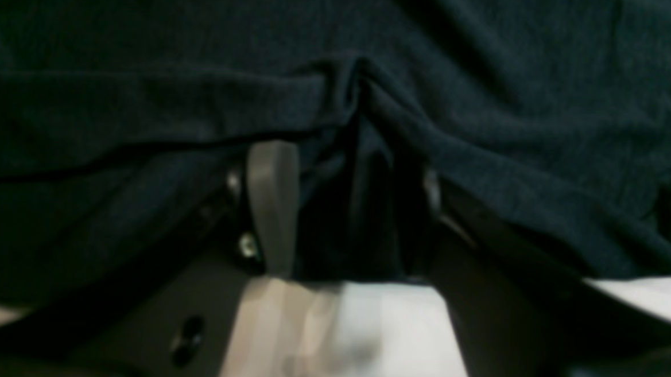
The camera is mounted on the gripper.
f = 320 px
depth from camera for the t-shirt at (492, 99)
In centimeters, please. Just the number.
13.1
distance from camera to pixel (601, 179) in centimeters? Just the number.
13.1
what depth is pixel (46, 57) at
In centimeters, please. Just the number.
13.6
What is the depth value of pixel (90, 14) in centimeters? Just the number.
13.5
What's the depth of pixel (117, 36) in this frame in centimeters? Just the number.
13.4
